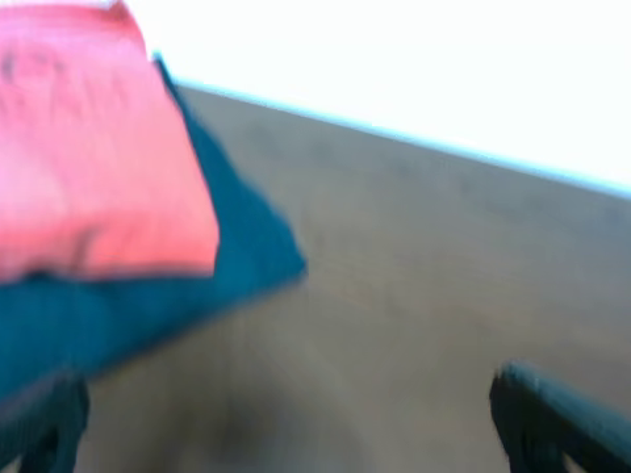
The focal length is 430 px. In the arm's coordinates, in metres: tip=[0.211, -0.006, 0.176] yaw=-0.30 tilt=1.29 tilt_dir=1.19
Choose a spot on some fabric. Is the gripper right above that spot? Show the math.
Fabric: at (38, 178)
Spot straight below the gripper: below the picture
Error right in the picture ≈ -0.114 m
Error up in the picture ≈ 0.132 m
Picture right, in the arm's axes = (cos(yaw), sin(yaw)) = (cos(-0.30), sin(-0.30)) = (0.955, -0.296)
Picture up, in the arm's axes = (-sin(yaw), cos(yaw)) = (0.296, 0.955)
Move = error right · picture right + error up · picture up = -0.114 · (0.955, -0.296) + 0.132 · (0.296, 0.955) = (-0.070, 0.160) m
New position = tip + move = (0.211, -0.006) + (-0.070, 0.160) = (0.141, 0.154) m
Distance to move = √((-0.070)² + 0.160²) = 0.175 m
Lined up (within 0.02 m)? 0.175 ≥ 0.02, so no
